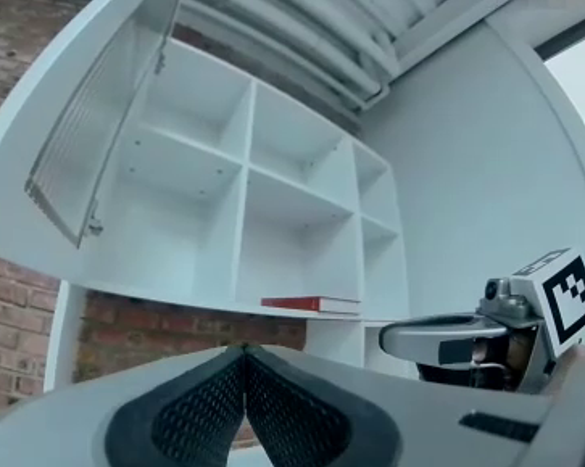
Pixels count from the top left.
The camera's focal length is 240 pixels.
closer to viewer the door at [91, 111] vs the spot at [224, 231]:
The door at [91, 111]
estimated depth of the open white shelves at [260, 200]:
69 cm
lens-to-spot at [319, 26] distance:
111 cm
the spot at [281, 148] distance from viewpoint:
92 cm
